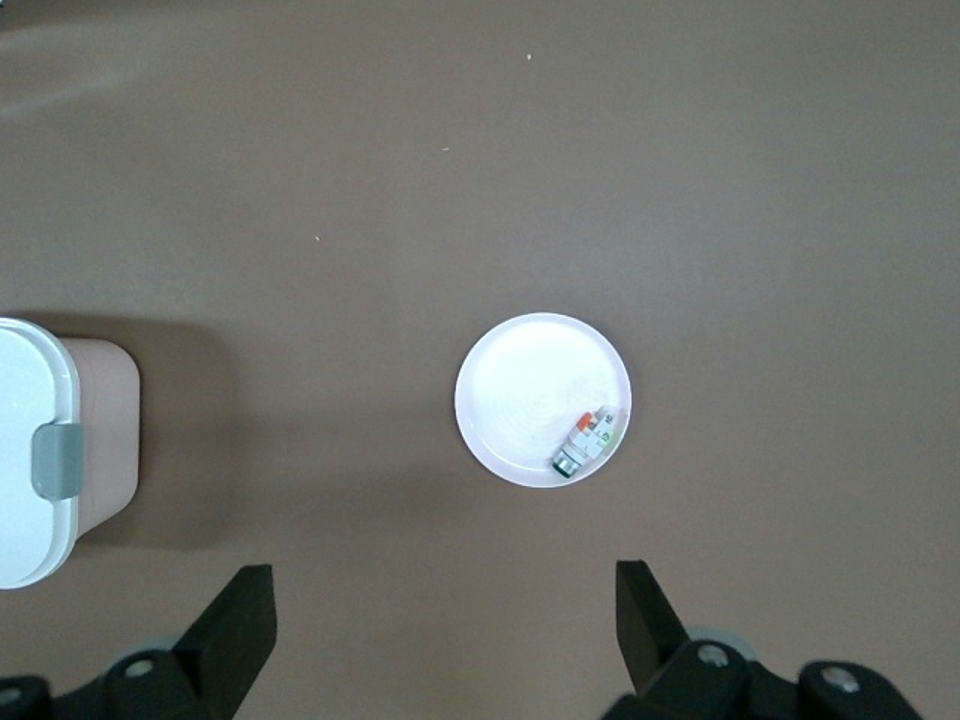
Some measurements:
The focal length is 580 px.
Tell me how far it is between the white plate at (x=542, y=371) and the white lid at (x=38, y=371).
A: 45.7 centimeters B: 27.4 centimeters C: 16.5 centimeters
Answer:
A
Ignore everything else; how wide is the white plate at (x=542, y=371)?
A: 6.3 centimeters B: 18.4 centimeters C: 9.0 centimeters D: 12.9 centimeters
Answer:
B
